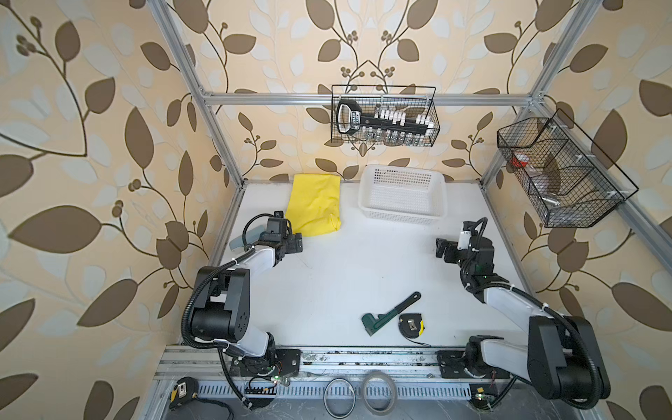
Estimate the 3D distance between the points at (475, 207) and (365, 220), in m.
0.491
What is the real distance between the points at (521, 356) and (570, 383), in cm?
10.6
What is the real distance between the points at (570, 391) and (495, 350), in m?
0.203
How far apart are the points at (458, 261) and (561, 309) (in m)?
0.394
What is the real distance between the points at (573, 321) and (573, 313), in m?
0.479
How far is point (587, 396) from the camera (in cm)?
40.9
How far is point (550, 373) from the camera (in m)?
0.415
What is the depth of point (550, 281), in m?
0.881
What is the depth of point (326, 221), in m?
1.037
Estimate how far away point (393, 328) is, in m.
0.823
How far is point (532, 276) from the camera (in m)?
0.969
